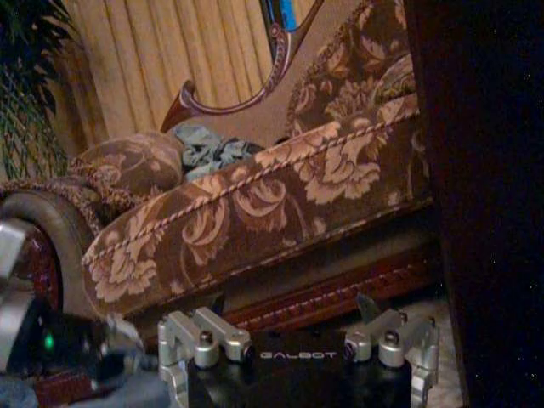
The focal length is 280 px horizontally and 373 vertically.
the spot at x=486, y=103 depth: 0.345 metres
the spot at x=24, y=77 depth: 1.851 metres
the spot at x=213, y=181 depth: 0.741 metres
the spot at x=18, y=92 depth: 1.839 metres
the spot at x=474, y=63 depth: 0.335 metres
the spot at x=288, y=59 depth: 1.652 metres
